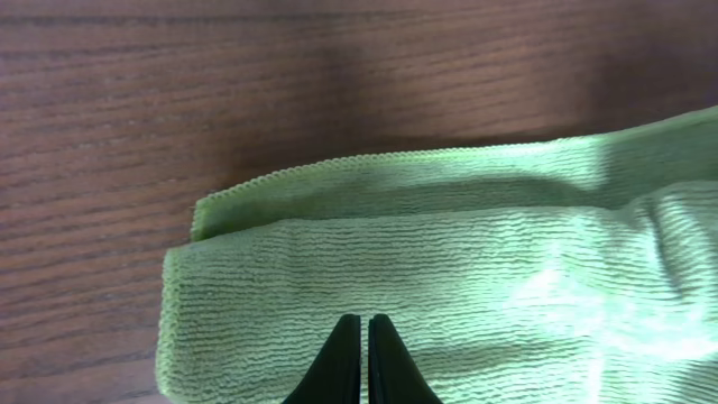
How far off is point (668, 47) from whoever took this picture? 18.8 centimetres
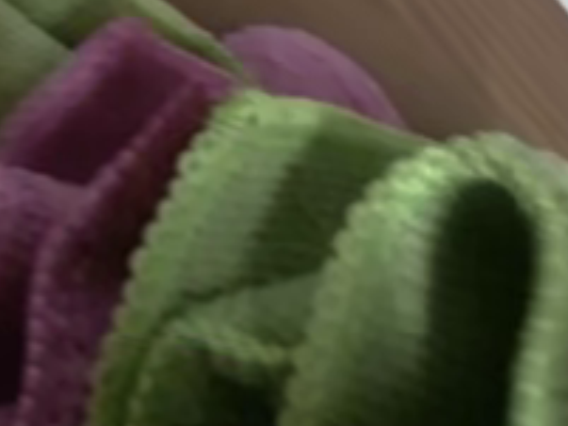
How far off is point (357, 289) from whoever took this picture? 8.3 centimetres
